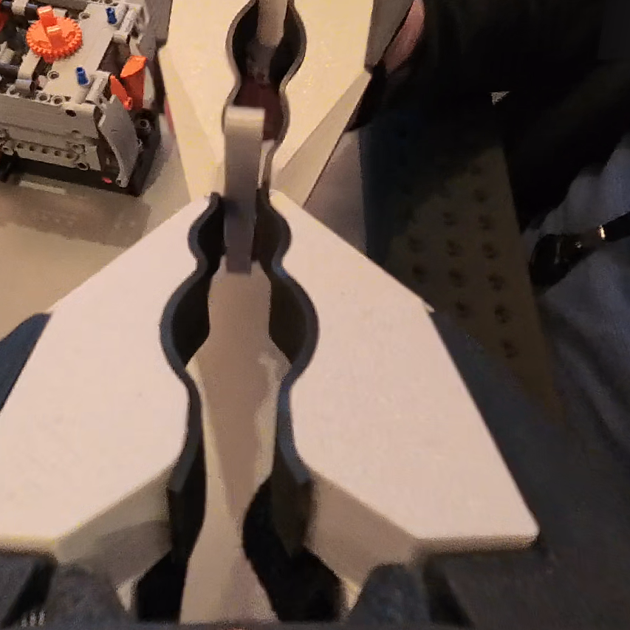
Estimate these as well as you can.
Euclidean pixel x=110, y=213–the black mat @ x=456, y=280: 22.4 centimeters
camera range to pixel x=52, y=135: 31.7 centimeters
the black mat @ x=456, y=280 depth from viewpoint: 37.4 centimeters
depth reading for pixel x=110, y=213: 37.4 centimeters
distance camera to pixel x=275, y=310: 10.7 centimeters
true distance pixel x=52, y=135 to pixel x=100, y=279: 26.4 centimeters
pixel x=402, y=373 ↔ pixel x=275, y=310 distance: 2.9 centimeters
